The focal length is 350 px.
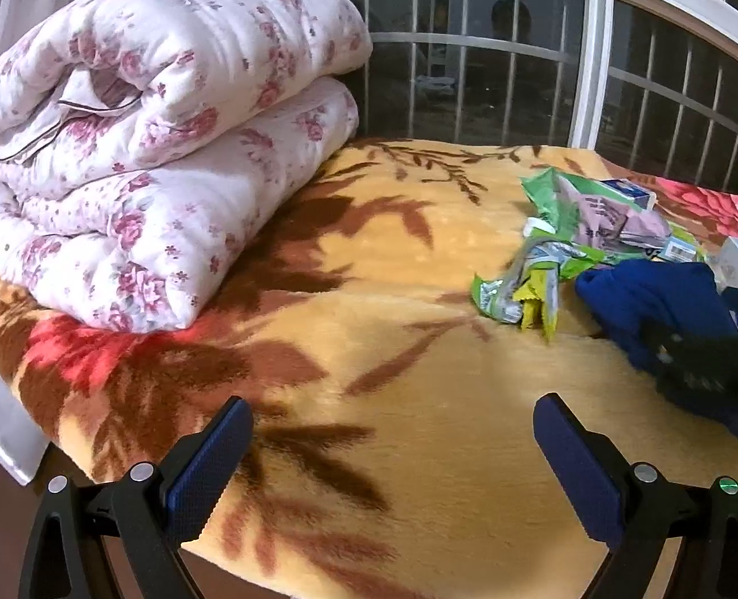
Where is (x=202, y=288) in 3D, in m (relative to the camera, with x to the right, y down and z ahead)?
(-0.113, -0.008, 0.219)

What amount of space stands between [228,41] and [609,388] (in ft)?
1.114

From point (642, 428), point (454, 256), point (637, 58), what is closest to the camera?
point (642, 428)

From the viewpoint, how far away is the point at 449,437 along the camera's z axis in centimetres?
15.2

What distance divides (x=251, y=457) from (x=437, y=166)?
0.453 meters

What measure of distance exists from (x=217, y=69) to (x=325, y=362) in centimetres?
20.1

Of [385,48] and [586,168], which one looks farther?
[385,48]

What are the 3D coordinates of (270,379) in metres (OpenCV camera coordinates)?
(-0.053, 0.042, 0.179)

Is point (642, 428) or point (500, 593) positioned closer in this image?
point (500, 593)

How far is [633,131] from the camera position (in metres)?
0.567

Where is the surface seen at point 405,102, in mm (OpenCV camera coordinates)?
(77, -451, 709)

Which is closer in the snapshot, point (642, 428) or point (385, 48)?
point (642, 428)

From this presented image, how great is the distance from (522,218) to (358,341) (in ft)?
0.829

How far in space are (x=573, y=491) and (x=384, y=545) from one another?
81mm

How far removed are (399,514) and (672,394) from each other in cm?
17.9

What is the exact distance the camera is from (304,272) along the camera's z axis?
29.7 cm

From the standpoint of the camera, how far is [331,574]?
11.1cm

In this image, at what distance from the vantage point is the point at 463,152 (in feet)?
1.831

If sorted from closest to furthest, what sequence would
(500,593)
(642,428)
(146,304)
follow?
(500,593), (642,428), (146,304)

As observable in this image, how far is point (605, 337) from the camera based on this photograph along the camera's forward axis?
21.0 centimetres

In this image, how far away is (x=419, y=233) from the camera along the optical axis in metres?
0.332

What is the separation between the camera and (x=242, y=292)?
0.246 meters

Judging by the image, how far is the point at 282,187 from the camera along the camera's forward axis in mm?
336
